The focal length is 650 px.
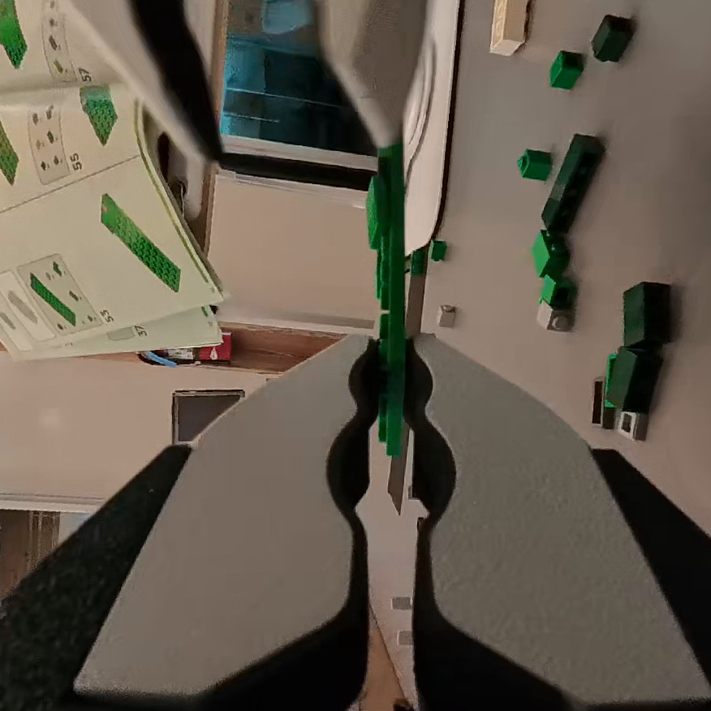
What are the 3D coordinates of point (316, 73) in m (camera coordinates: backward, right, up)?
(-4.010, -0.208, 1.659)

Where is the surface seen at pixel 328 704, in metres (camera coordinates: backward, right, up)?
(-0.072, -0.003, -0.040)

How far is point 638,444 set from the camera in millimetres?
178

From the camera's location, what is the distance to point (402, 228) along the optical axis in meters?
0.139

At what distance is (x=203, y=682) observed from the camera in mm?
64

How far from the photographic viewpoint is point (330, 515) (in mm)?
83

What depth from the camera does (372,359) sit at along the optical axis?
0.120 meters

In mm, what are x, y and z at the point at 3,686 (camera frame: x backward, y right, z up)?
(-64, -34, -33)

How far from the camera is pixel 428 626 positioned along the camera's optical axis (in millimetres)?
69

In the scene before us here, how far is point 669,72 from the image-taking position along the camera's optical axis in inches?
7.23

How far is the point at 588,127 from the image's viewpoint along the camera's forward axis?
9.03 inches

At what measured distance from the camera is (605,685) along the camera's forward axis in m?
0.062
